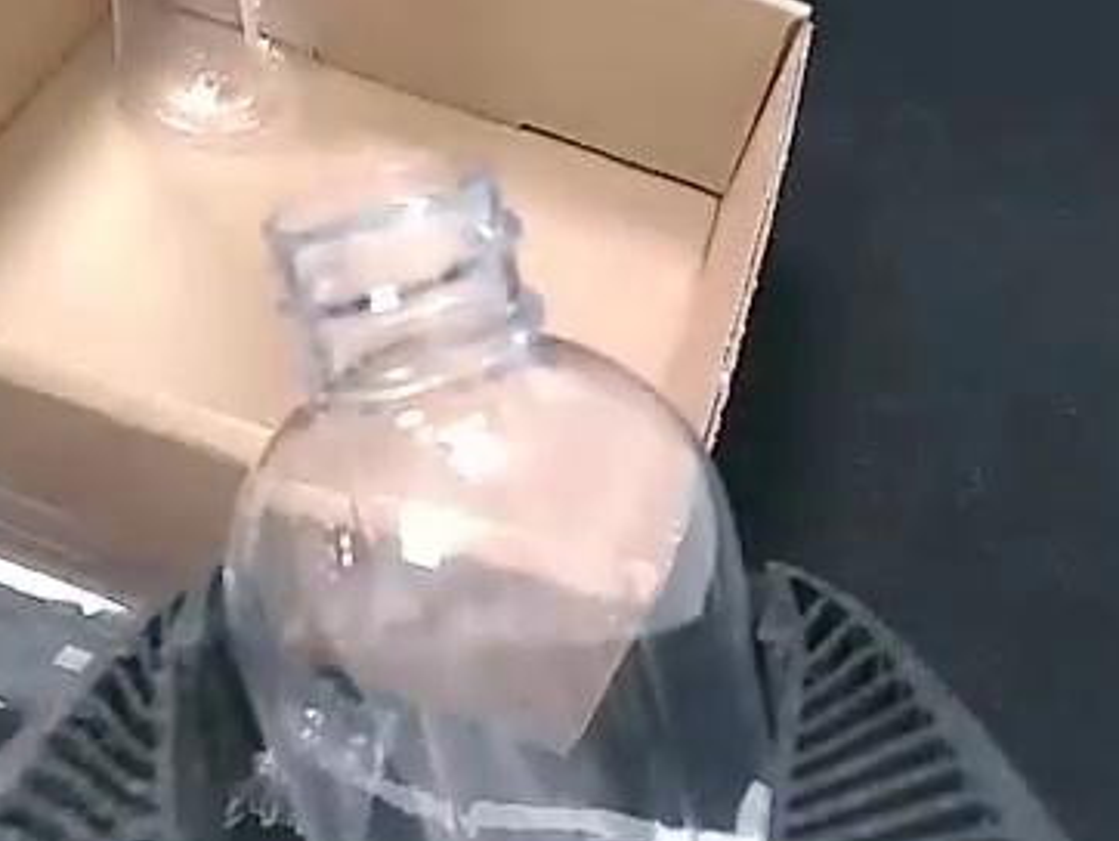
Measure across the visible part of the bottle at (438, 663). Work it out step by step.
Actual size ≈ 4.2 cm
Endpoints: (251, 689), (747, 621)
Apparent size = √((747 − 251)² + (689 − 621)²) = 501 px
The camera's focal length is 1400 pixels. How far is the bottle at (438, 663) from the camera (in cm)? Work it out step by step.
Depth = focal length × actual size ÷ apparent size = 1400 × 4.2 ÷ 501 = 11.7 cm
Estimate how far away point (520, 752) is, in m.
0.110
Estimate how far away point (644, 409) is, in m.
0.117
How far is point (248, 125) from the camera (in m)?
0.312
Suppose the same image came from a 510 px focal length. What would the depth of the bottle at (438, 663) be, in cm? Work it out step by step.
Depth = focal length × actual size ÷ apparent size = 510 × 4.2 ÷ 501 = 4.3 cm
